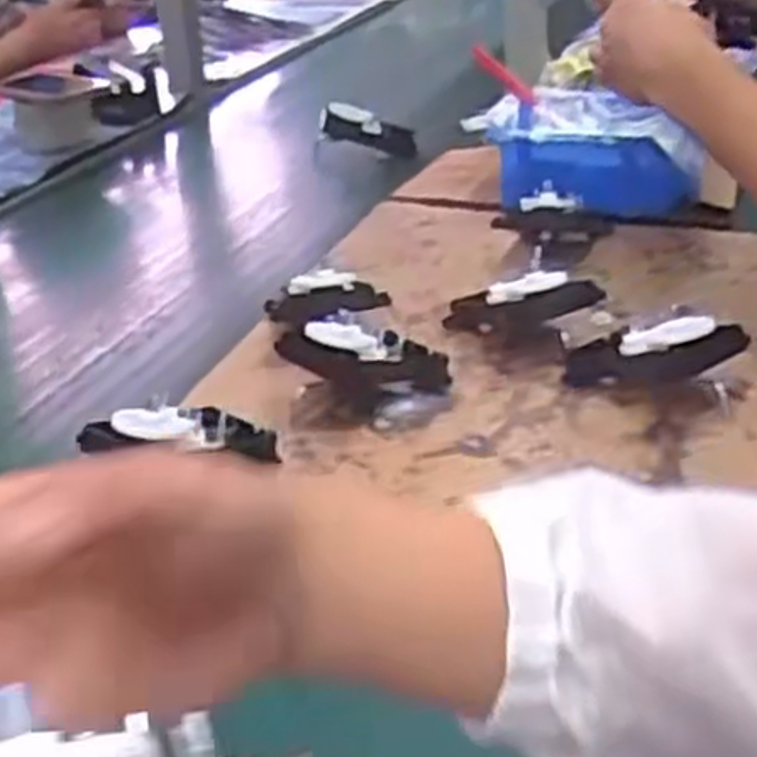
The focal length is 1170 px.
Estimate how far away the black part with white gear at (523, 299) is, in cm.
78.3
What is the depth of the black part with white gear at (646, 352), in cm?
71.5
